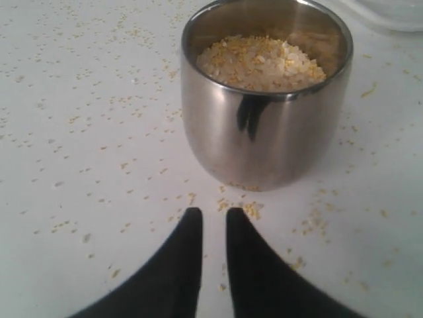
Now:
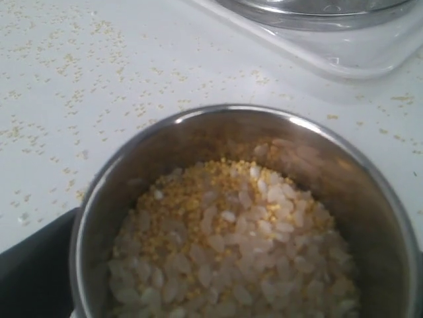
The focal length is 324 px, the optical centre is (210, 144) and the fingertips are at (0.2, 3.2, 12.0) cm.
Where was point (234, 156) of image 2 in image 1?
[275, 36]
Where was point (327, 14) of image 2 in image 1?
out of view
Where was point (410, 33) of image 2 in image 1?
out of view
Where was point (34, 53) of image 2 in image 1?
out of view
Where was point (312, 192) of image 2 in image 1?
[317, 61]
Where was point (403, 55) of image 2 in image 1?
out of view
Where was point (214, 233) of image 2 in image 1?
[250, 63]
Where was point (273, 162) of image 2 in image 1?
[299, 44]
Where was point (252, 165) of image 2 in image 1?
[284, 42]
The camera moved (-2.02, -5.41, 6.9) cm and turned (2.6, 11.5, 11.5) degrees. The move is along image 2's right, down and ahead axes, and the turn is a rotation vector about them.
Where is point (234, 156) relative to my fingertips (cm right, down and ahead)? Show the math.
Match in image 1: (275, 36)
Lens distortion: small
Without the rotation = (275, 36) rotated by (-2.6, -11.5, -11.5) degrees = (188, 49)
Disparity in y = 49 - 156 = -107 px
Pixels from centre = 49 - 144 = -95 px
Depth = (focal length × move down - pixels from centre × move ahead) / disparity = (324 × (-5.41) - (-95) × 6.9) / (-107) = (-1752.84 - (-655.5)) / (-107) = -1097.34 / (-107) = 10.3 cm
Right of the camera = (x - centre x) × depth / focal length = (234 - 210) × 10.3 / 324 = 0.8 cm
Down from the camera = (y - centre y) × depth / focal length = (156 - 144) × 10.3 / 324 = 0.4 cm
Offset = (right, down, depth) - fingertips = (0.8, 0.4, 10.3) - (0.2, 3.2, 12.0) = (0.6, -2.8, -1.7) cm
If I closed now, would that point be between the fingertips? no
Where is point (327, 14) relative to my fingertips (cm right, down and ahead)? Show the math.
Match in image 1: out of view, so can't triangulate
Depth ≈ 23.3 cm
Right of the camera ≈ 8.3 cm
Down from the camera ≈ -9.2 cm
Offset = (right, down, depth) - fingertips = (8.3, -9.2, 23.3) - (0.2, 3.2, 12.0) = (8.1, -12.4, 11.3) cm
If I closed now, would that point be between the fingertips? no
